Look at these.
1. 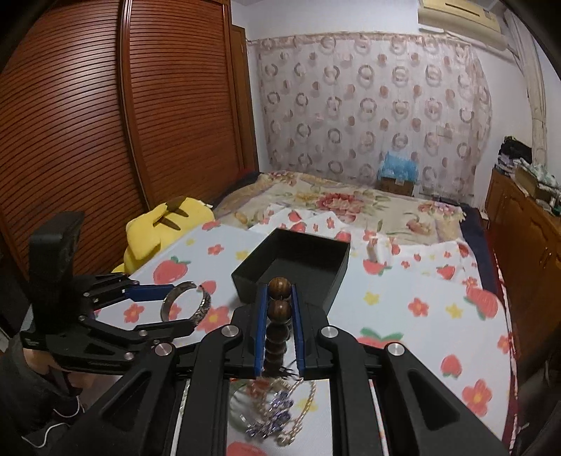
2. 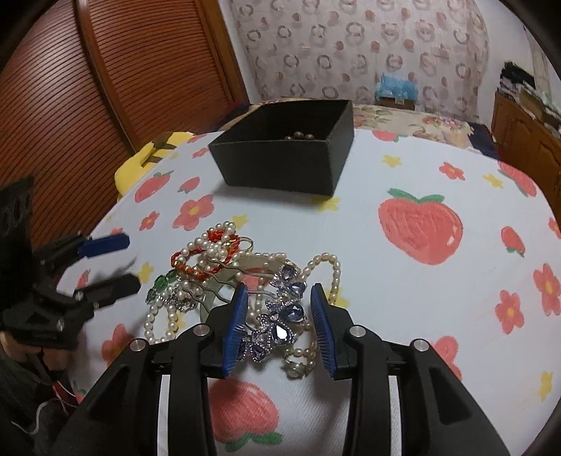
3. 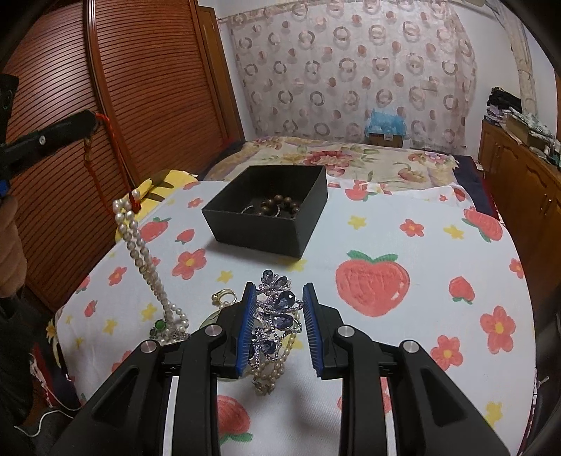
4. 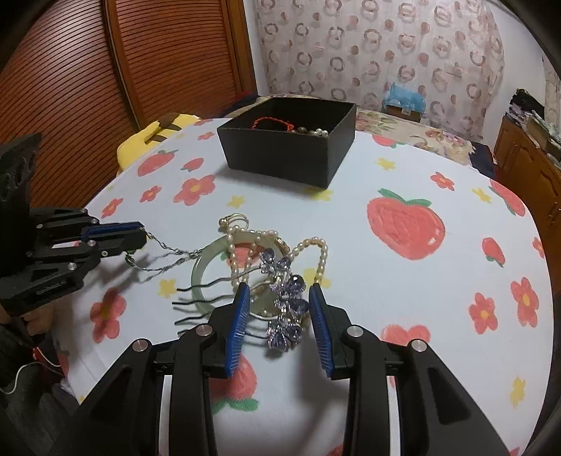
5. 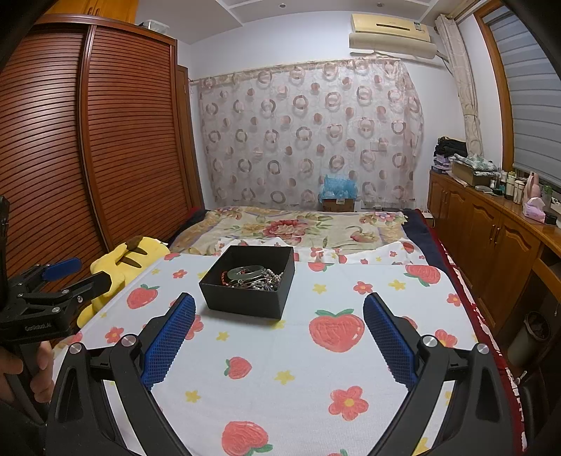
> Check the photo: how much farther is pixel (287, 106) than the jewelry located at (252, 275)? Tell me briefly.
That's about 1.474 m.
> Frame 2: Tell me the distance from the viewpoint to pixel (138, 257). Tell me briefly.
0.207 m or so.
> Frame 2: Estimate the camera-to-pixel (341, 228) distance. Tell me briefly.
It's about 0.168 m away.
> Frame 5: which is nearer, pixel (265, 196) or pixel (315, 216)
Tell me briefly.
Pixel (315, 216), I think.
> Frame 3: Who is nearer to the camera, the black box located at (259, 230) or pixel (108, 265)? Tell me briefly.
It's the black box located at (259, 230).
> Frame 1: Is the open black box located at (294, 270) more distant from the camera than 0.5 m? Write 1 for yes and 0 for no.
0
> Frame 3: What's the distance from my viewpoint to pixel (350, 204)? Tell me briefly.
About 0.307 m.
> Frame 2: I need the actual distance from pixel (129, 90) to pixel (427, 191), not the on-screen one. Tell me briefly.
1.057 m or so.
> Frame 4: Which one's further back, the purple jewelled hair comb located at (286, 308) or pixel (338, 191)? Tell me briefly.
Pixel (338, 191) is the farther one.
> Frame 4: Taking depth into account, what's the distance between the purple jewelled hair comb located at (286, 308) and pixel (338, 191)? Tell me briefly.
approx 0.134 m
